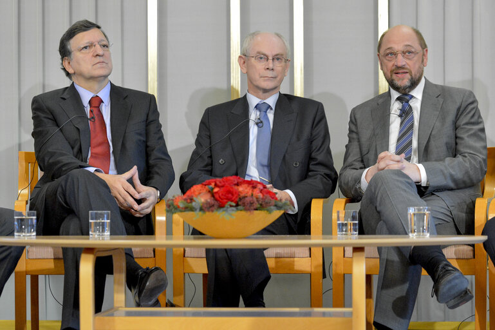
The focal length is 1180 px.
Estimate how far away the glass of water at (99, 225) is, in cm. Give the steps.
Edges: (99, 210), (99, 237)
Actual size ≈ 9.0 cm
Size in the image = 237 − 210 = 27 px
Depth = focal length × actual size / size in the image = 1180 × 9.0 / 27 = 393.3 cm
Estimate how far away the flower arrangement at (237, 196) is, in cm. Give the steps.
Edges: (166, 207), (293, 206)
Actual size ≈ 38.8 cm
Size in the image = √((293 − 166)² + (207 − 206)²) = 127 px
Depth = focal length × actual size / size in the image = 1180 × 38.8 / 127 = 360.5 cm
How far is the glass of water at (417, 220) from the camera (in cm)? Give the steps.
Edges: (419, 206), (419, 236)
Actual size ≈ 9.5 cm
Size in the image = 236 − 206 = 30 px
Depth = focal length × actual size / size in the image = 1180 × 9.5 / 30 = 373.7 cm
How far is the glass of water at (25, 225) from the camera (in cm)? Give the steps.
Edges: (26, 211), (25, 236)
Actual size ≈ 8.4 cm
Size in the image = √((26 − 25)² + (236 − 211)²) = 25 px
Depth = focal length × actual size / size in the image = 1180 × 8.4 / 25 = 396.5 cm
